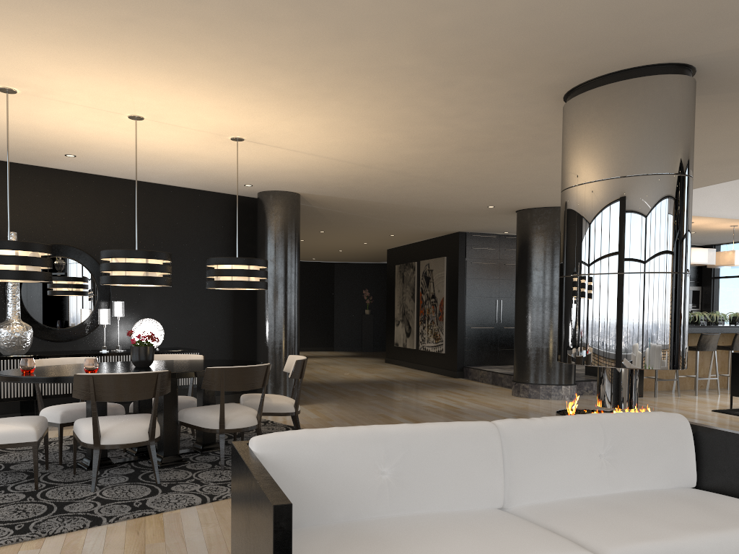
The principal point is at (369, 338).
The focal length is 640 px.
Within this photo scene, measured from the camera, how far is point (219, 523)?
368cm

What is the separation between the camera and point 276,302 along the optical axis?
8.04 metres

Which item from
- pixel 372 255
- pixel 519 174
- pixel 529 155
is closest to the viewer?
pixel 529 155

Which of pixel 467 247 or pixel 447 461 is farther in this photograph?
pixel 467 247

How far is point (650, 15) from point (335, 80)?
6.22 ft

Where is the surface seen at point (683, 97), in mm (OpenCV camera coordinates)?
(1887, -1448, 3825)

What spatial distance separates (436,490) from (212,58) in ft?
9.59

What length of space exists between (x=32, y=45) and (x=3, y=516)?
2729 millimetres

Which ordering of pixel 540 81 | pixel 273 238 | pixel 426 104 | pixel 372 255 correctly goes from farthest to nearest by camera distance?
1. pixel 372 255
2. pixel 273 238
3. pixel 426 104
4. pixel 540 81

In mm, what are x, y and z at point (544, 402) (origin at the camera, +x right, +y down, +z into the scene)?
(2431, 891, 8848)

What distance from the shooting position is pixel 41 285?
6788 millimetres

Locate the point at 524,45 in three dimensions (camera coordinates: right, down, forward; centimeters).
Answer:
(87, -165, 359)

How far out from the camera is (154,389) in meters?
4.39

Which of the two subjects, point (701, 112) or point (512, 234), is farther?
point (512, 234)

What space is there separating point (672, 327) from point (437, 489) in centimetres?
229

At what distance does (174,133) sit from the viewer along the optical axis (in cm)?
544

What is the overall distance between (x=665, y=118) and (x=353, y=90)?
1991 mm

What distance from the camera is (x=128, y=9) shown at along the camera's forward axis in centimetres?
320

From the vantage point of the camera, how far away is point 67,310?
6970 millimetres

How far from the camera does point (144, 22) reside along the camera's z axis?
335 cm

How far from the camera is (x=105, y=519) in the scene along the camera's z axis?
368 cm

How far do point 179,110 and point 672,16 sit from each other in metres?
3.37

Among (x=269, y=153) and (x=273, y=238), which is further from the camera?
(x=273, y=238)
